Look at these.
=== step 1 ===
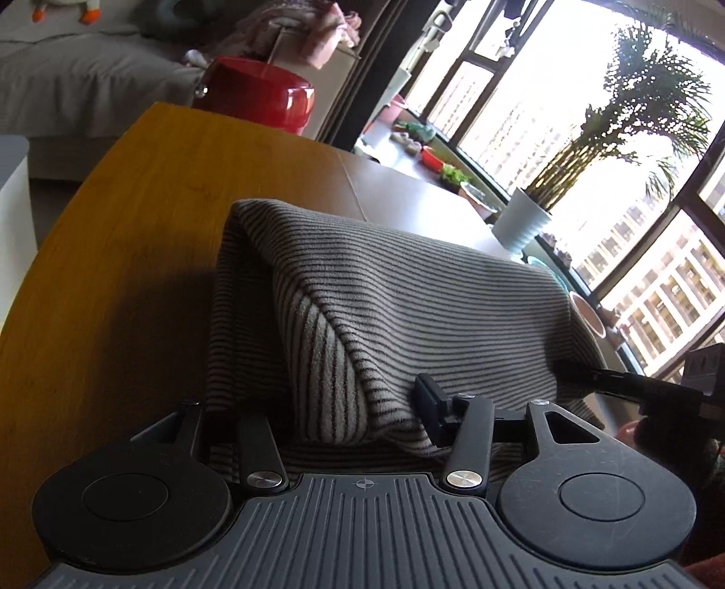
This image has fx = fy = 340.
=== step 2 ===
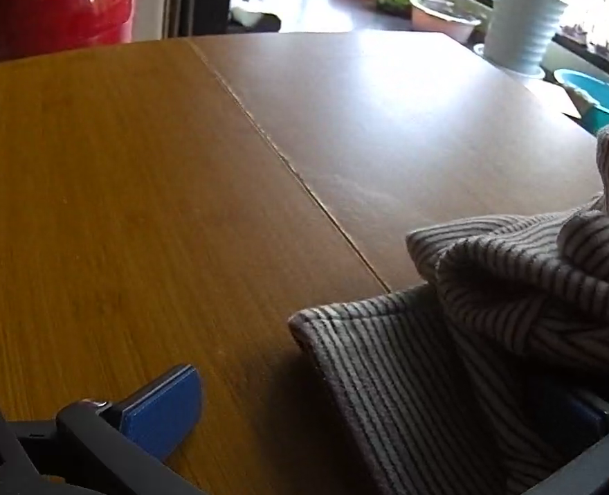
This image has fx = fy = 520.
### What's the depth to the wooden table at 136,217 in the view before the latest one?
0.19 m

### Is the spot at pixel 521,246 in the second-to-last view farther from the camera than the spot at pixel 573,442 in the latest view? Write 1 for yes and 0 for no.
1

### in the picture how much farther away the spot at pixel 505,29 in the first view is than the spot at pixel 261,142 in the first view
1.84 m

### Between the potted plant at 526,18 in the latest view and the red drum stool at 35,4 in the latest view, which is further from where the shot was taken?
the potted plant

